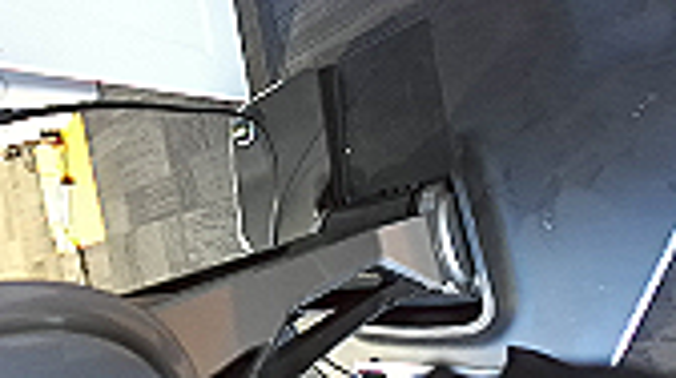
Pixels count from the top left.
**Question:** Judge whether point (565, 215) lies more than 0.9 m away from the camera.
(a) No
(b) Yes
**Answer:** a

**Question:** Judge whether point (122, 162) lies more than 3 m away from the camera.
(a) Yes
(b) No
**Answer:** b

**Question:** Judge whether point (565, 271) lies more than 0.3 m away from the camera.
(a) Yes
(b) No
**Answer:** a

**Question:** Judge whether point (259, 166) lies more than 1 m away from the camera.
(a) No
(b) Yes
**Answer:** a

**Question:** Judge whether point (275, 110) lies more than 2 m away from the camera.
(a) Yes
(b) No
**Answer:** b

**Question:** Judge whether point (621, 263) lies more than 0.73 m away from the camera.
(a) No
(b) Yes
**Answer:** a

